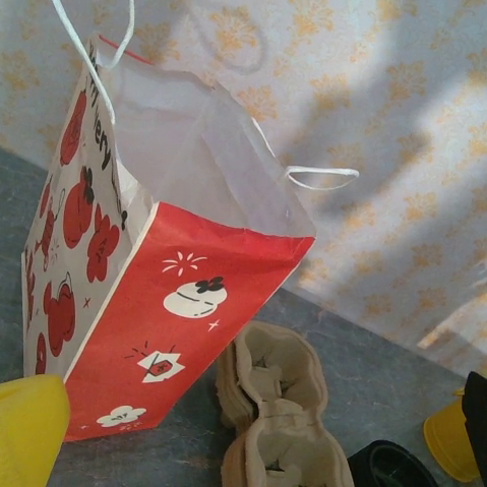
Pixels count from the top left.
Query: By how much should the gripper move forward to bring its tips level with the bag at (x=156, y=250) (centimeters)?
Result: About 11 cm along the axis.
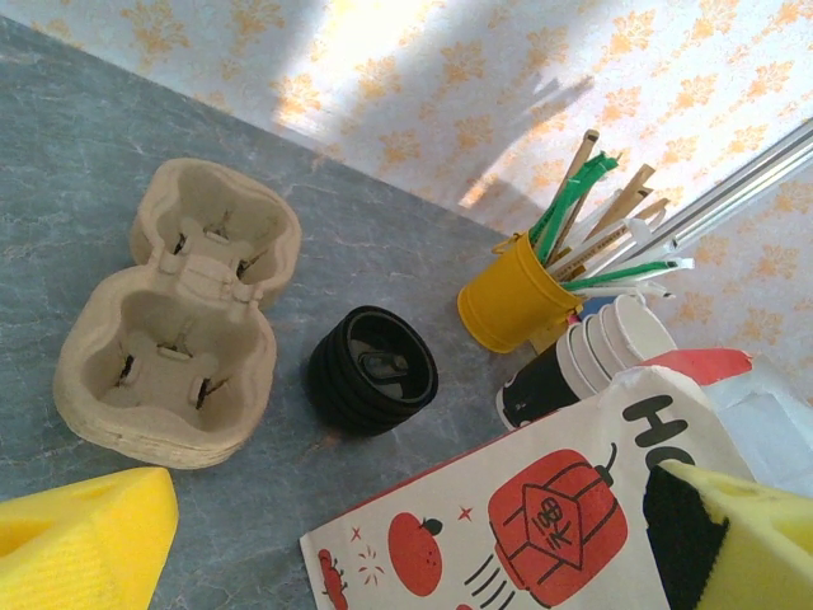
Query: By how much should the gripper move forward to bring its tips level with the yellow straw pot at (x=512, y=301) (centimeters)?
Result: About 40 cm along the axis.
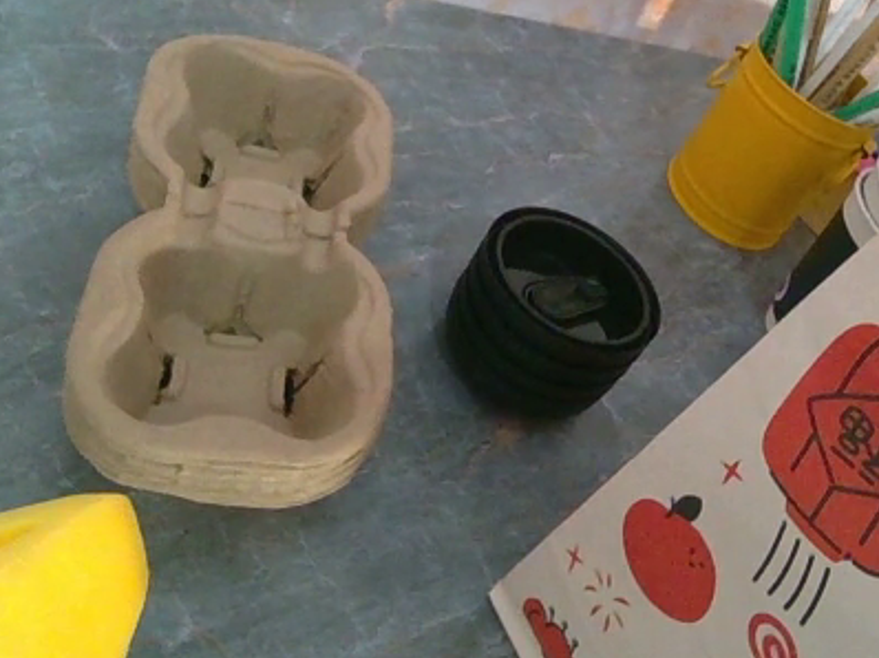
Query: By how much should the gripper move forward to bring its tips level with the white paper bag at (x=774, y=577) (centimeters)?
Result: About 10 cm along the axis.
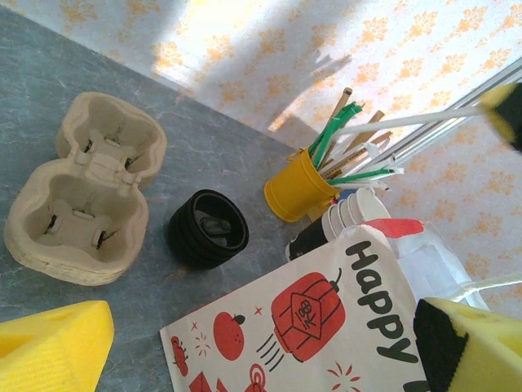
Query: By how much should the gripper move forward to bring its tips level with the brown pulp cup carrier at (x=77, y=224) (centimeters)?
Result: About 20 cm along the axis.
